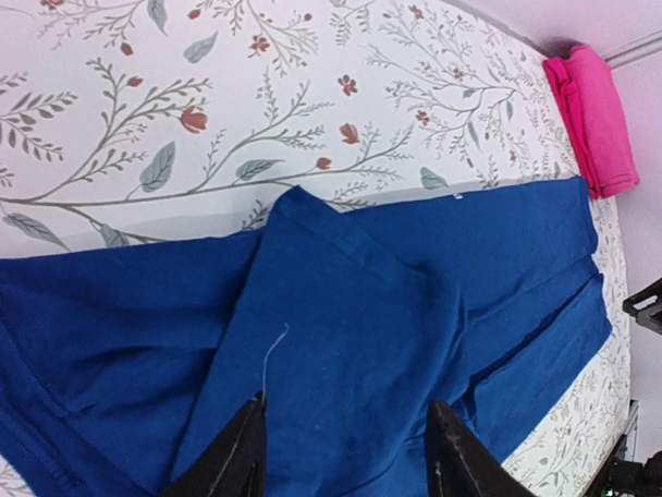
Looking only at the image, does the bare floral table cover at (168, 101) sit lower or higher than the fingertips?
Higher.
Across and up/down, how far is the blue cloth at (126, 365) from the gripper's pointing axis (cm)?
Left: 10.1 cm, then down: 3.0 cm.
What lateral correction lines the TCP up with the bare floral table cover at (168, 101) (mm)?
Left: 100 mm.
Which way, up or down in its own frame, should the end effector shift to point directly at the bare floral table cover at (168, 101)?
Up.
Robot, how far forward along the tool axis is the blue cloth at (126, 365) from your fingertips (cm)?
3.9 cm.
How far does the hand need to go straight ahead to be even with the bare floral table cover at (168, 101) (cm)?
13.4 cm.
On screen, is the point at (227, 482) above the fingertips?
No.
